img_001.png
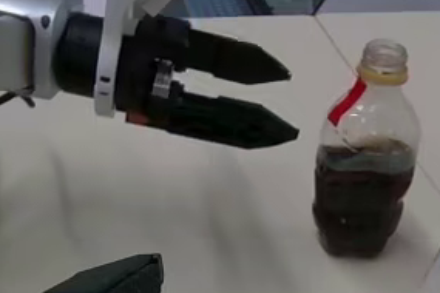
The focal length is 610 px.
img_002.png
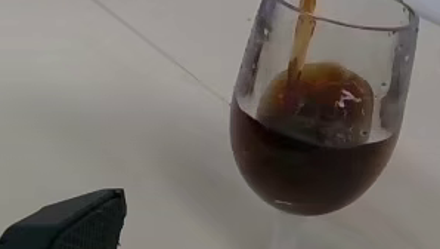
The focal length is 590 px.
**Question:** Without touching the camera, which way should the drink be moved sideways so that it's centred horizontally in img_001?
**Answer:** left

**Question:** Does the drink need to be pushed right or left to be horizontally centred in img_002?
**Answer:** left

